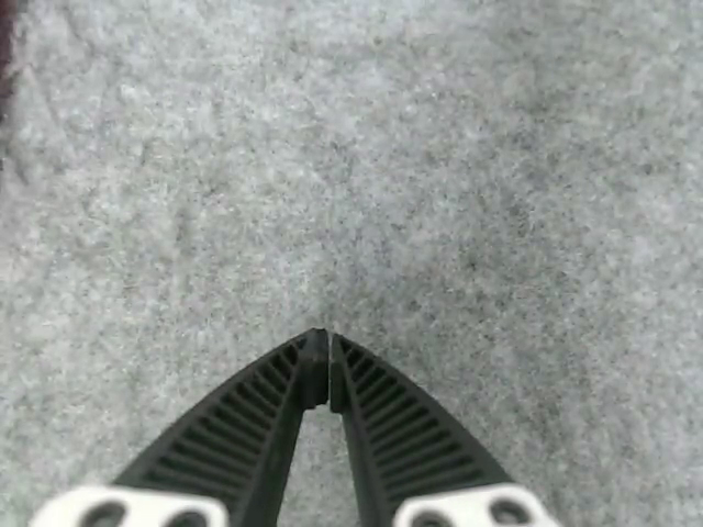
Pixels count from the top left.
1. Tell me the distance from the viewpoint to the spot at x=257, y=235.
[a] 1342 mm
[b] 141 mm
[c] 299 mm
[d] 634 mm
b
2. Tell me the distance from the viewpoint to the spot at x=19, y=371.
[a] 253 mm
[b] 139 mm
b
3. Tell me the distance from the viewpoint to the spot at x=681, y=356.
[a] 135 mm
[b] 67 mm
a
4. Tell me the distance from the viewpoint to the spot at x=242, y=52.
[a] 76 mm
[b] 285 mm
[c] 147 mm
c
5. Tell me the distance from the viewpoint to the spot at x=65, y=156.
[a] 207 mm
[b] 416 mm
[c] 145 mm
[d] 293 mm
c
